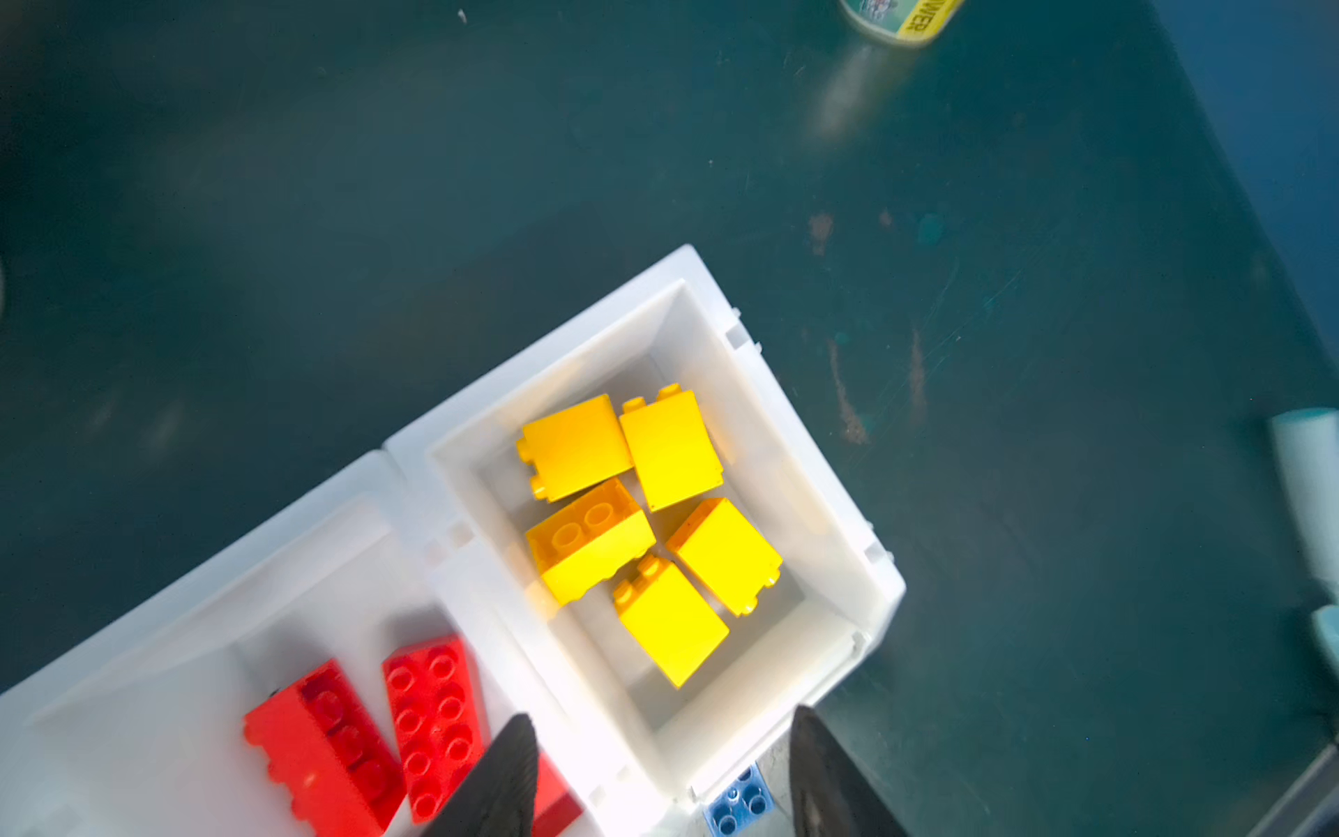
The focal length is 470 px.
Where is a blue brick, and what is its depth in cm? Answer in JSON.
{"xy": [741, 806], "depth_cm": 21.5}
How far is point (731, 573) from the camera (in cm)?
20.6
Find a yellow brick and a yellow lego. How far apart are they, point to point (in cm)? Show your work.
Yellow brick: at (574, 446), depth: about 19.4 cm
Yellow lego: at (667, 614), depth: about 19.8 cm
Difference across the image: about 7.7 cm
Depth difference = 19.8 - 19.4 = 0.4 cm
Total distance = sqrt(difference across the image^2 + depth difference^2) = sqrt(7.7^2 + 0.4^2) = 7.7 cm
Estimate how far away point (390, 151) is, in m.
0.22
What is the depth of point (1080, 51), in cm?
29.2
